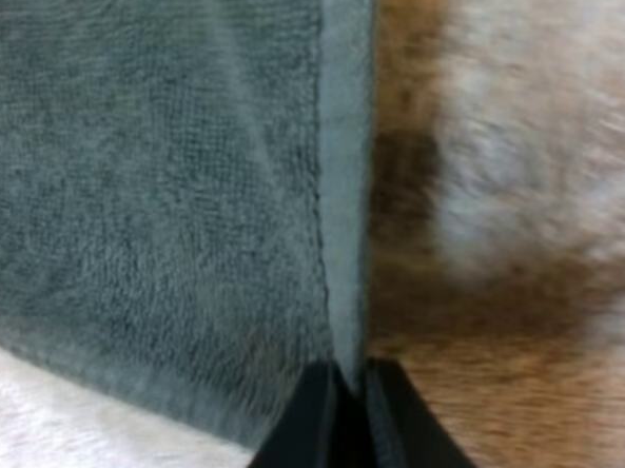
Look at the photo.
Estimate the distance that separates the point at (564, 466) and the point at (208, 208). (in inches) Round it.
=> approx. 4 inches
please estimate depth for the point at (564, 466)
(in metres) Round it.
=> approx. 0.14 metres
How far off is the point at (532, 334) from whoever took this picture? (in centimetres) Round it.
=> approx. 13 centimetres
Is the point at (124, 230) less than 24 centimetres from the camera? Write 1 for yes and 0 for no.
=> 1
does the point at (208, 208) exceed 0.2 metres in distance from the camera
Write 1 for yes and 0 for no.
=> 0
